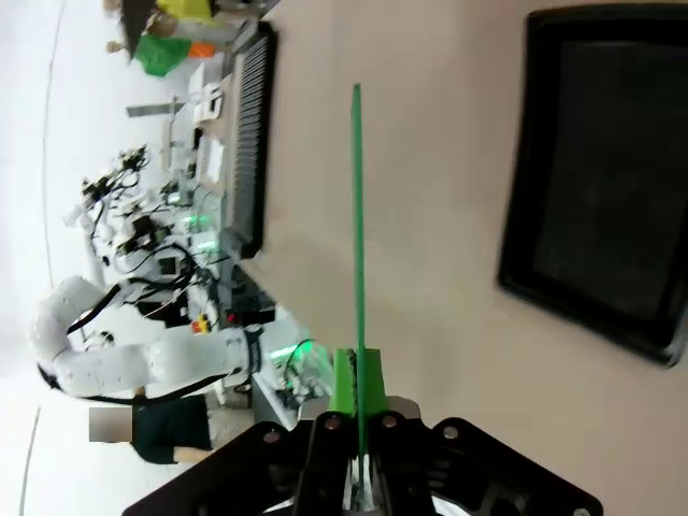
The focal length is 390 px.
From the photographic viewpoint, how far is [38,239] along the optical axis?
3.991 m

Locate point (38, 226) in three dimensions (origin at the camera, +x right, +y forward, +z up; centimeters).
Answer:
(-406.0, 394.6, 52.2)

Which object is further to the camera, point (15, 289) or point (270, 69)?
point (15, 289)

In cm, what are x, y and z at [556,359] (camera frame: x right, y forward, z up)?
(14.6, 23.7, -6.5)

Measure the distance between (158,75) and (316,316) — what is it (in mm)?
4880

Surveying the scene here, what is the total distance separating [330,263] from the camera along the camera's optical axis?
0.525 meters

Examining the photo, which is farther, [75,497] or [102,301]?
[75,497]

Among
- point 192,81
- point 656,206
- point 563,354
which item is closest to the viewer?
point 656,206

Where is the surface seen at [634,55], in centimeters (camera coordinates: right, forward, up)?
(16.8, 15.5, 12.3)

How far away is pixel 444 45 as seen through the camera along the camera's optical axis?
0.999 ft

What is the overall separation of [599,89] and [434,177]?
174 mm

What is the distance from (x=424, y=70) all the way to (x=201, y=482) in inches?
14.40

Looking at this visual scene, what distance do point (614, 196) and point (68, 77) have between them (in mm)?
5446

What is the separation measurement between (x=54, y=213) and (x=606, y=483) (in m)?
5.619

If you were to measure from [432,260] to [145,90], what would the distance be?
5161 mm

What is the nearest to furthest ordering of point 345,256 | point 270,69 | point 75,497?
point 345,256 → point 270,69 → point 75,497

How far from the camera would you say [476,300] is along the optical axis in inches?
11.94

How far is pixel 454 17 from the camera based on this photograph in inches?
11.35

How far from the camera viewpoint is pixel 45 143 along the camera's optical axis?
144.58 inches

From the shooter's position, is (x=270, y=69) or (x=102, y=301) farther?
(x=102, y=301)

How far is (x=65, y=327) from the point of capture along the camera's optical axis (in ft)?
2.600

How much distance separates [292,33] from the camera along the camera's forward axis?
0.597 meters

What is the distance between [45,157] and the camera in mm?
3737
